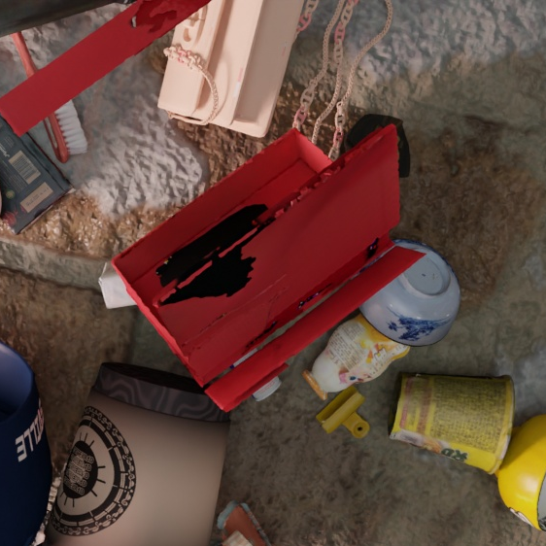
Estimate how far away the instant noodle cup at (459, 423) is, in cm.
88.2
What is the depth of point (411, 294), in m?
0.821
